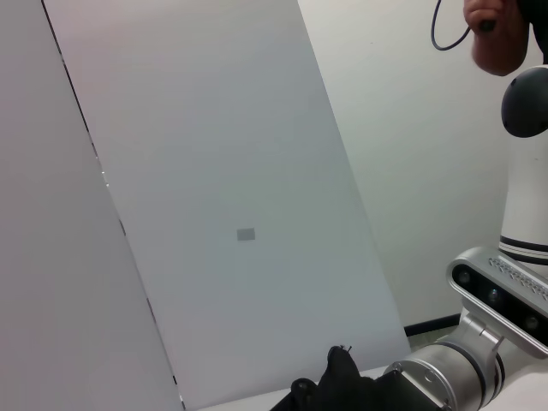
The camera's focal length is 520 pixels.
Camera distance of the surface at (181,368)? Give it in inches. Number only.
35.6
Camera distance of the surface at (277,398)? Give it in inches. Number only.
33.5
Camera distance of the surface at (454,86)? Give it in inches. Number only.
77.5
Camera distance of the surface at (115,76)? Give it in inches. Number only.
33.7
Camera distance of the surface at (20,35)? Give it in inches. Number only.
30.5
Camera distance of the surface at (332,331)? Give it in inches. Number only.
34.6
